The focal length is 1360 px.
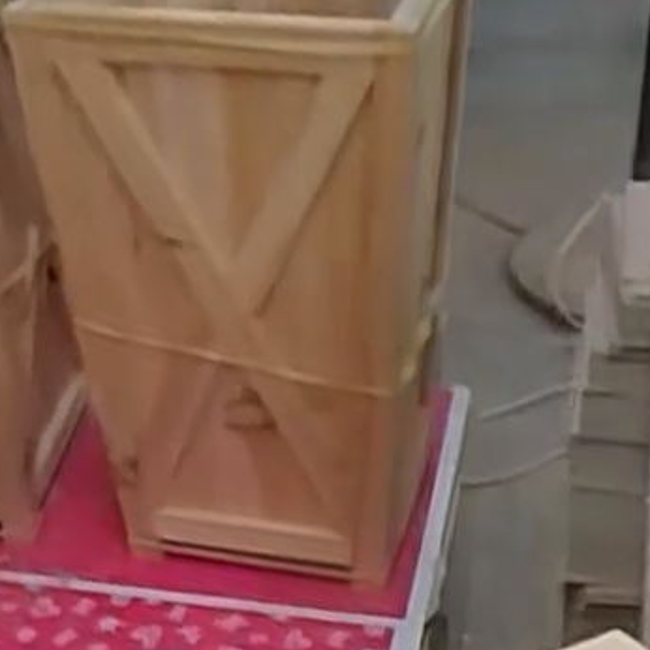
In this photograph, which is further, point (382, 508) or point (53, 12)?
point (382, 508)

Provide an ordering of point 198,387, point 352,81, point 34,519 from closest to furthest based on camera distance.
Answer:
point 352,81
point 198,387
point 34,519

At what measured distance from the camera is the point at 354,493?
3.219 feet

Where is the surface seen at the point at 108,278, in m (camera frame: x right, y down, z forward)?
(-0.147, -0.031, 0.926)

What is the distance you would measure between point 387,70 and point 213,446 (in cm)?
33.7

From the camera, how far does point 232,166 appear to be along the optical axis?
0.85 metres

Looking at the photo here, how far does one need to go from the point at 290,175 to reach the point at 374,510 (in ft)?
0.90

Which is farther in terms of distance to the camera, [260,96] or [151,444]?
[151,444]

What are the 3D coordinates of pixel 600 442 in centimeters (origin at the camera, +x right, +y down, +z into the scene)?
(23.2, 9.9, 114.9)

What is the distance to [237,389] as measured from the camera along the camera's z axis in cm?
94.9

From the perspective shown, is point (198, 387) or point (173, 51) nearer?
point (173, 51)

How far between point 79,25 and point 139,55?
0.04 m

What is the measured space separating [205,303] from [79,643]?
0.28 metres

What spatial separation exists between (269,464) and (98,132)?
277 mm

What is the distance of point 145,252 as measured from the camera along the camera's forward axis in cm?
90.4

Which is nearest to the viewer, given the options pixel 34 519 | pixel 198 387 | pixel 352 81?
pixel 352 81

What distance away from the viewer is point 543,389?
6.163 feet

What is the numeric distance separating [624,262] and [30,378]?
47.9 centimetres

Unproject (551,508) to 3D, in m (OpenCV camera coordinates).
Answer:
(0.281, 0.227, 1.682)

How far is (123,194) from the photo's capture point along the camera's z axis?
0.89 m

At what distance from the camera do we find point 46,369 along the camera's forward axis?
1.10 meters

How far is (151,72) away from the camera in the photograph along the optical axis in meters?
0.82

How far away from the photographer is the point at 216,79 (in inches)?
32.19
